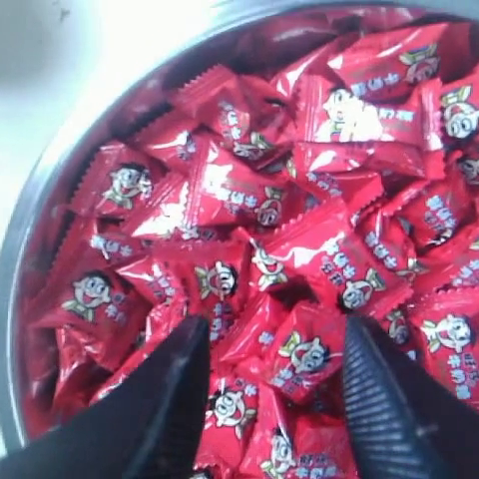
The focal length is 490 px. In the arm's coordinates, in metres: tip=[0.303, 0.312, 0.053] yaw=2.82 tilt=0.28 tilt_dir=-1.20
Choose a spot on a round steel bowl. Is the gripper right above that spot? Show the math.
Round steel bowl: pixel (22, 250)
Spot straight below the gripper: (293, 312)
Gap right in the picture ~ -0.088 m
Gap up in the picture ~ 0.014 m
Picture right, in the arm's axes = (cos(yaw), sin(yaw)) = (cos(2.82), sin(2.82)) = (-0.949, 0.316)
Picture up, in the arm's axes = (-sin(yaw), cos(yaw)) = (-0.316, -0.949)
Move = gap right * picture right + gap up * picture up = -0.088 * (-0.949, 0.316) + 0.014 * (-0.316, -0.949) = (0.079, -0.041) m
Goal = tip + move = (0.303, 0.312) + (0.079, -0.041) = (0.382, 0.271) m
Length of the move = sqrt(0.079**2 + (-0.041)**2) = 0.089 m
Lined up (within 0.02 m)? 0.089 >= 0.02, so no
